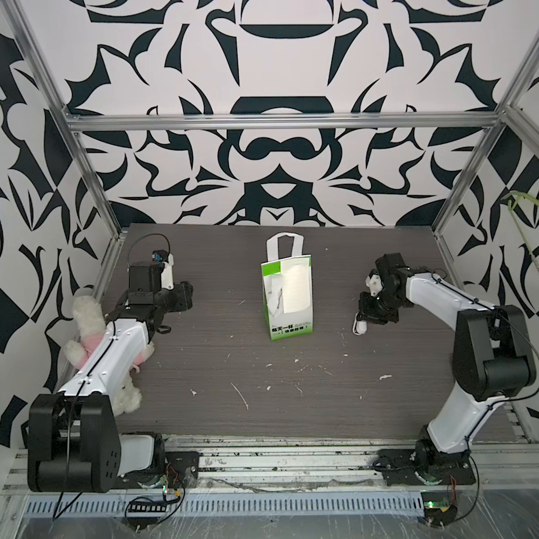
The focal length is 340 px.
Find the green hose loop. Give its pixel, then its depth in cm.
(510, 194), 90.9 cm
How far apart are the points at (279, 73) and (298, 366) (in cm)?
76.1
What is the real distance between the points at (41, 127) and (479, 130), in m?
1.202
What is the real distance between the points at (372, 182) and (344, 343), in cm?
54.7
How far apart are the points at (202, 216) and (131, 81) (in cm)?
48.0
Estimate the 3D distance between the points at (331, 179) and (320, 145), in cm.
13.5
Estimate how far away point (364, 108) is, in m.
0.939
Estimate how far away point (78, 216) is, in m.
1.042
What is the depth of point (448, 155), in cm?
105.0
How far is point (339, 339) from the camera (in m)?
0.963
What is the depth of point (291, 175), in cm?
111.6
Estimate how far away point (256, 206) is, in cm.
121.0
